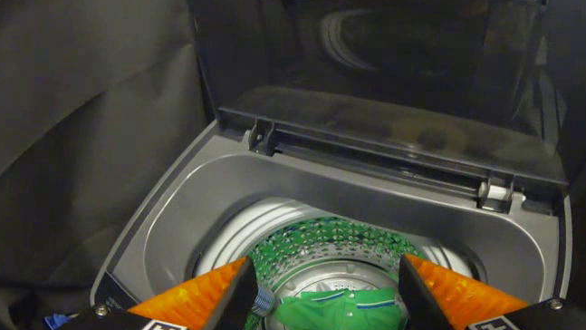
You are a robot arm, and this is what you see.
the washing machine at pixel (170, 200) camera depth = 26 centimetres
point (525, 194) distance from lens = 20 centimetres
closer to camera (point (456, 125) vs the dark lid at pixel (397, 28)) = the dark lid at pixel (397, 28)
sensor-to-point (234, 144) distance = 30 centimetres
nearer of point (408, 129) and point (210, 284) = point (210, 284)
